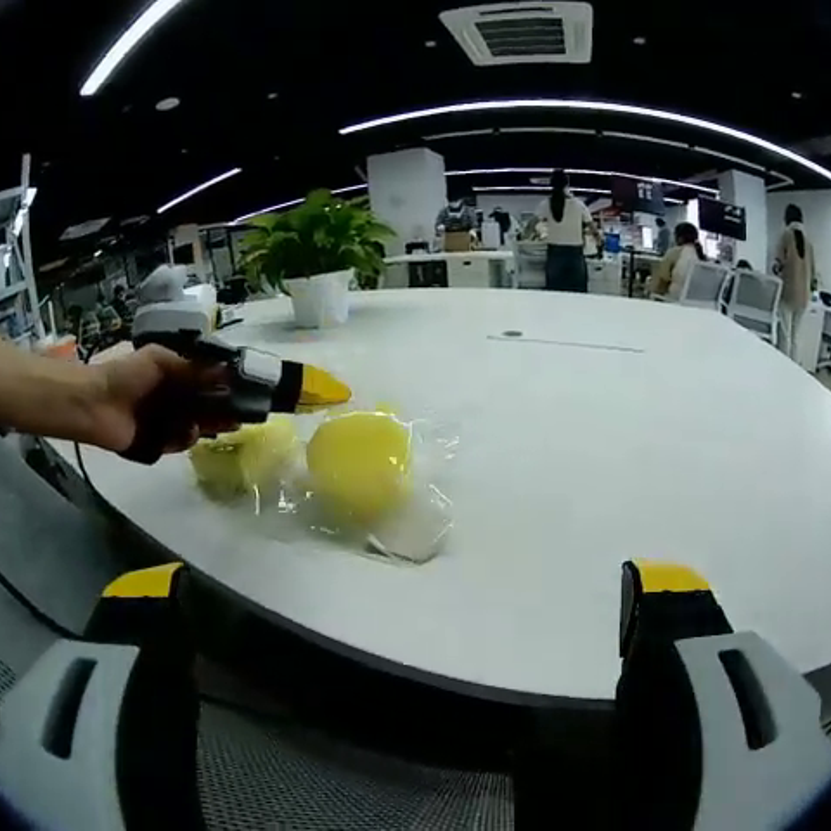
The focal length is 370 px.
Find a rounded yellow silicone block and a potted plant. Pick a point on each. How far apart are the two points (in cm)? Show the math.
Rounded yellow silicone block: pixel (359, 450), depth ≈ 25.8 cm
Potted plant: pixel (309, 250), depth ≈ 73.0 cm
Difference across the image ≈ 41.9 cm
Depth difference = 73.0 - 25.8 = 47.2 cm
Total distance = √(difference across the image² + depth difference²) = √(41.9² + 47.2²) = 63.1 cm
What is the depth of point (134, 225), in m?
4.367
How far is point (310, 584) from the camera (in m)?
0.209
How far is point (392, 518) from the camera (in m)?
0.260
